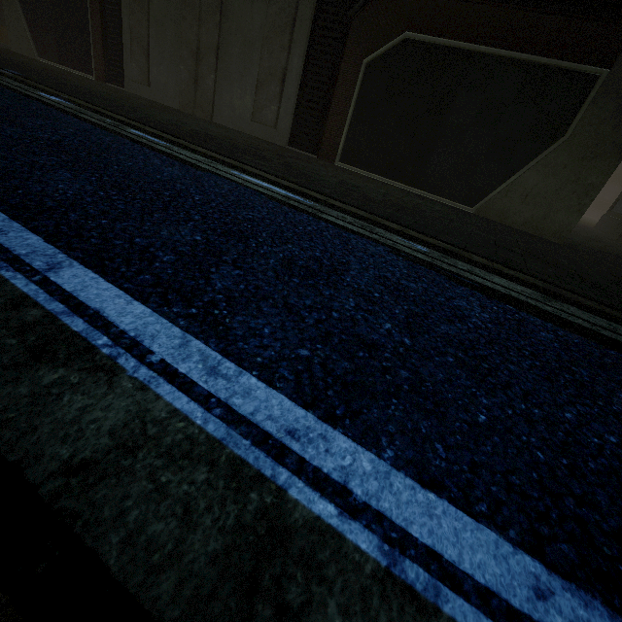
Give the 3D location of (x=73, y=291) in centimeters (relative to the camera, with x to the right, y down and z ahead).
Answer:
(-113, -9, 148)

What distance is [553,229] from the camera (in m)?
7.44

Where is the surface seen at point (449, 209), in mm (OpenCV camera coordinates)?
(3335, -2445, 7488)

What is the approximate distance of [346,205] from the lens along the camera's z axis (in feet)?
15.7

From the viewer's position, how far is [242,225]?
286 centimetres

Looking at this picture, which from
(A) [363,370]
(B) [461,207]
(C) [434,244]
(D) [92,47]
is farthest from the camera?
(D) [92,47]

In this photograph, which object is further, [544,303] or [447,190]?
[447,190]

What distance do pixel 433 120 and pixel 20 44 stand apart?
62.6 ft

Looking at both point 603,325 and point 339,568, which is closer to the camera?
point 339,568

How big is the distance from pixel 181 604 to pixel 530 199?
935cm

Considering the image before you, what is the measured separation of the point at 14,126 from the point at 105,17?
12462 mm

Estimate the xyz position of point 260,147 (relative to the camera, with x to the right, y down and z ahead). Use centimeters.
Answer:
(-131, -427, 811)

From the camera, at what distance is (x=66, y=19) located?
12484mm

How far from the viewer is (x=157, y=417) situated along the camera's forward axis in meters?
1.05

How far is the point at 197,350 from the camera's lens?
4.48ft

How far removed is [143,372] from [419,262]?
114 inches

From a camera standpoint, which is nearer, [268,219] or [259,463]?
[259,463]

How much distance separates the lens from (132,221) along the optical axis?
7.61 ft

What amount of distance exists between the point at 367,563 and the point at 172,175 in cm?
408

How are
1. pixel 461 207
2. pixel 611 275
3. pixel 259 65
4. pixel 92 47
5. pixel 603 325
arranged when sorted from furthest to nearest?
pixel 92 47, pixel 259 65, pixel 461 207, pixel 611 275, pixel 603 325

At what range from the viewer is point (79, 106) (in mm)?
6414

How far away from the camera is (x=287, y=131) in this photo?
9.71 meters

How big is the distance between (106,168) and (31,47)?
18.2 meters
